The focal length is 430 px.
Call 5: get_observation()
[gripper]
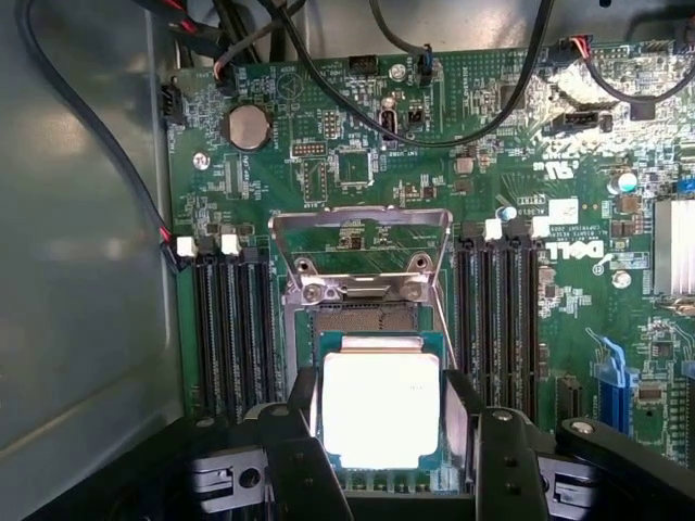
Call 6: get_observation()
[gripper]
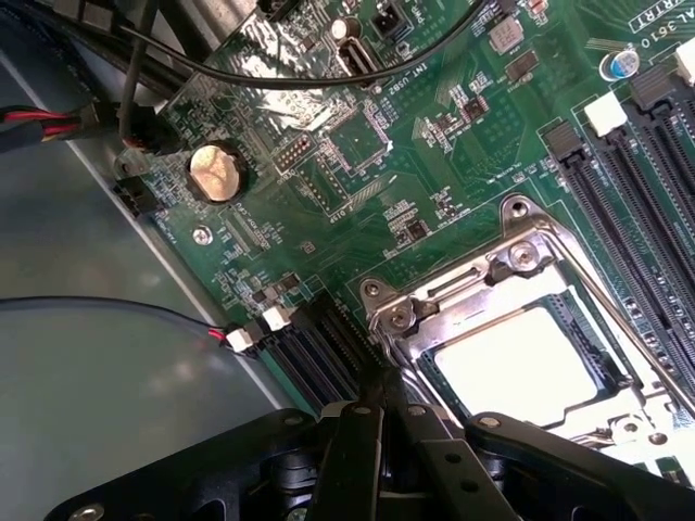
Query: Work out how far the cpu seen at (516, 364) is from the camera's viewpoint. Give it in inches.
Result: 5.6 in
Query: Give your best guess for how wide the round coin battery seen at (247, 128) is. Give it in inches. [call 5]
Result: 0.9 in
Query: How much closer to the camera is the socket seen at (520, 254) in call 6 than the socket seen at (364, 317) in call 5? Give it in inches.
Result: 2.8 in
